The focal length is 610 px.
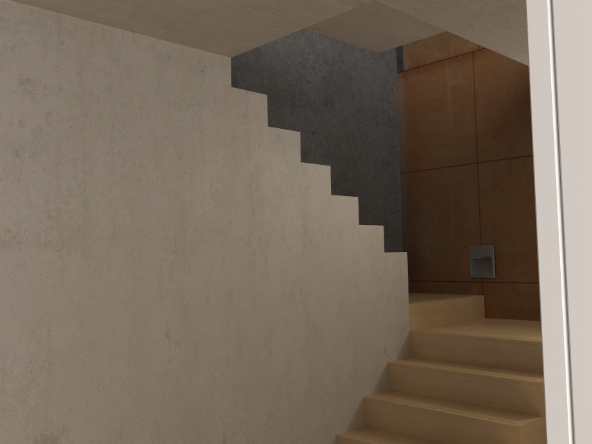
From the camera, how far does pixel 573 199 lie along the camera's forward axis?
456 mm

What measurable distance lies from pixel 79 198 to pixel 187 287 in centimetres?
68

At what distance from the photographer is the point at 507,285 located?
4770 mm

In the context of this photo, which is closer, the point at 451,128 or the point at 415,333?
the point at 415,333

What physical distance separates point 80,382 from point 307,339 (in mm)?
1342

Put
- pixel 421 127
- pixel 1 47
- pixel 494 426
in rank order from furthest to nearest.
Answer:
pixel 421 127
pixel 494 426
pixel 1 47

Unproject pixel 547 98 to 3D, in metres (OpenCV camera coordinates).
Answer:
(0.20, -0.10, 0.47)

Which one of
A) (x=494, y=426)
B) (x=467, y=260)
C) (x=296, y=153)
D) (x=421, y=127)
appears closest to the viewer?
(x=494, y=426)

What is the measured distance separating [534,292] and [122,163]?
3.24m

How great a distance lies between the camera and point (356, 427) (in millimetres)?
3808

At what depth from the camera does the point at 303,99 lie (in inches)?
188

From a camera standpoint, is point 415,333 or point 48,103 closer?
point 48,103

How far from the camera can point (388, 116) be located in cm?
549

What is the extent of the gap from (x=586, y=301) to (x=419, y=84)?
17.1 feet

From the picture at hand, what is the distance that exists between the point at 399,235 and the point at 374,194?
487 mm

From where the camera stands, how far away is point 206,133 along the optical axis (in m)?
3.16

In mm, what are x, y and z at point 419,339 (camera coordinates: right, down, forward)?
(843, 795, 4162)

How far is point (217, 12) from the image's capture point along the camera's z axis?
8.81 ft

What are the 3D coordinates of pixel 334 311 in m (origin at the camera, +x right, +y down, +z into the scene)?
(0.24, 0.54, 3.73)

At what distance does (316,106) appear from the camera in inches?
192

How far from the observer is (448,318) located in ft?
14.9

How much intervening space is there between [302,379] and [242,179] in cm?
120
